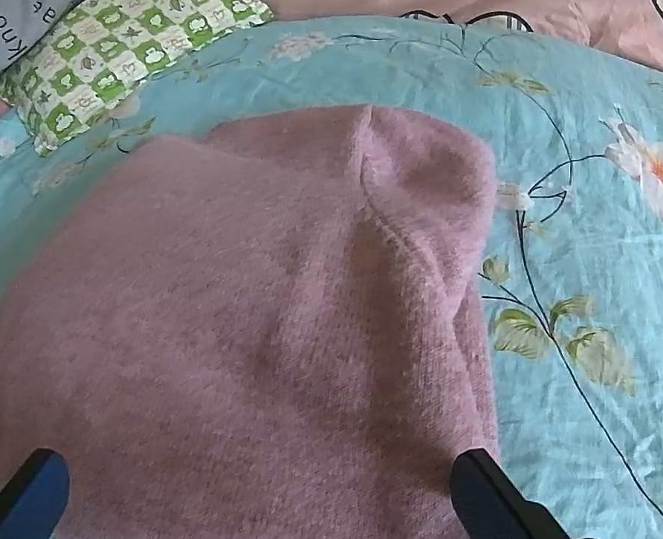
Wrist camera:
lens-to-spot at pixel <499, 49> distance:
42.3 cm
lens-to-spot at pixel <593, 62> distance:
39.8 cm
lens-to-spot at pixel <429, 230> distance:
17.9 cm
